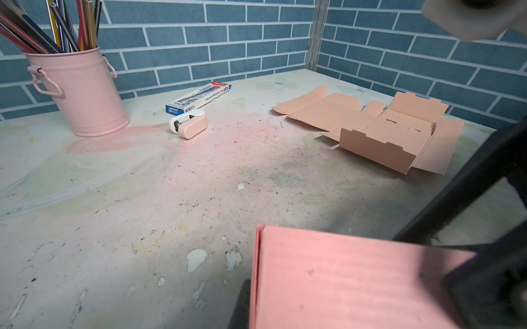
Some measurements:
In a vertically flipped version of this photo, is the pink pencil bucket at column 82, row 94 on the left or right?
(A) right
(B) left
B
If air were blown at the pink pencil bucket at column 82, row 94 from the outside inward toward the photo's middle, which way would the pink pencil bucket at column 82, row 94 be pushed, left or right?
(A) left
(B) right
B
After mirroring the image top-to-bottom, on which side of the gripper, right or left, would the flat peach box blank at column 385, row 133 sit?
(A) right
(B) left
A
